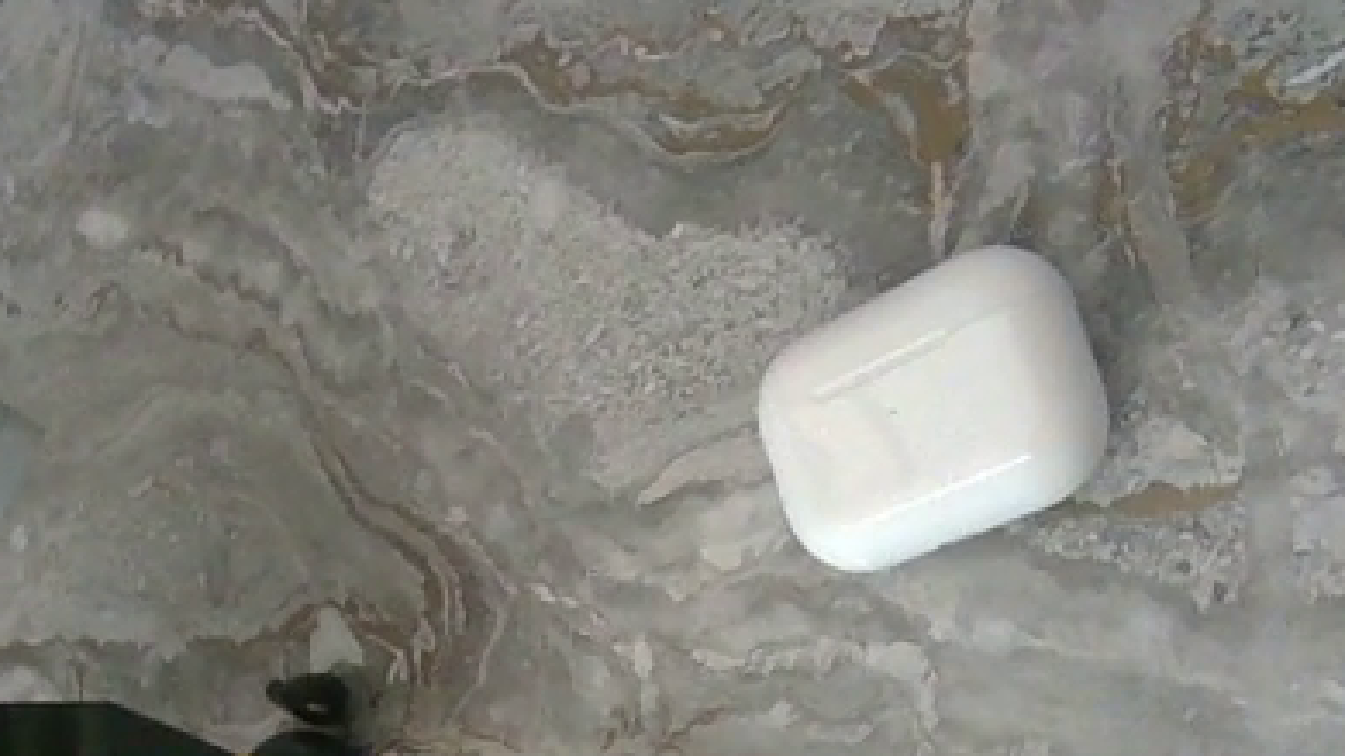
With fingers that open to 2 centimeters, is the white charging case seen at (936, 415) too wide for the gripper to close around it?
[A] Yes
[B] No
[A] Yes
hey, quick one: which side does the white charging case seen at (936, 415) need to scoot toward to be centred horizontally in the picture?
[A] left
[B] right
[A] left
